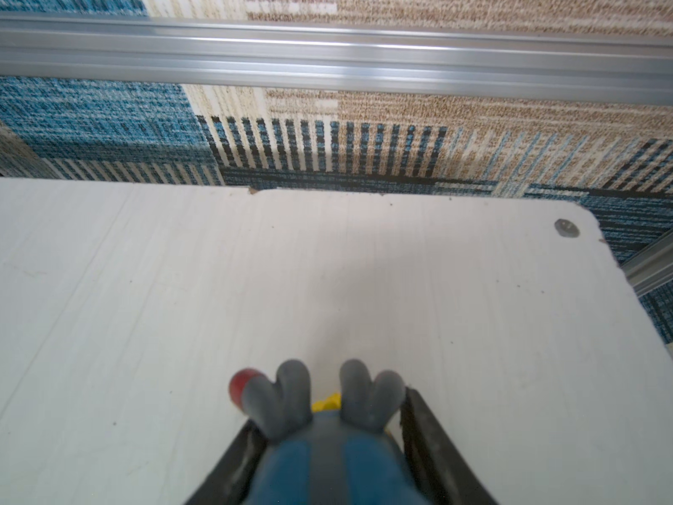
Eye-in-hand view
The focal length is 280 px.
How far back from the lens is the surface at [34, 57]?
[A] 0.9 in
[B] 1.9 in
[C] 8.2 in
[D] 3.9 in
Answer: C
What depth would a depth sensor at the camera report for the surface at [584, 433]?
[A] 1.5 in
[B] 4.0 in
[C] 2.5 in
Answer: B
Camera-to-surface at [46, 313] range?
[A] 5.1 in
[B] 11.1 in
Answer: A
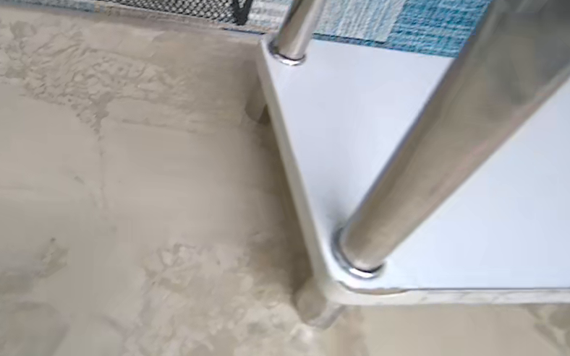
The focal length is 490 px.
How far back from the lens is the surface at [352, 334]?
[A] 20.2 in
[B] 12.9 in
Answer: B
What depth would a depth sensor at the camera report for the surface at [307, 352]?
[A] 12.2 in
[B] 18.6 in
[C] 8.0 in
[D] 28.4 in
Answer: A
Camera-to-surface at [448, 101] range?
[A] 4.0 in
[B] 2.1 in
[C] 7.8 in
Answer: C
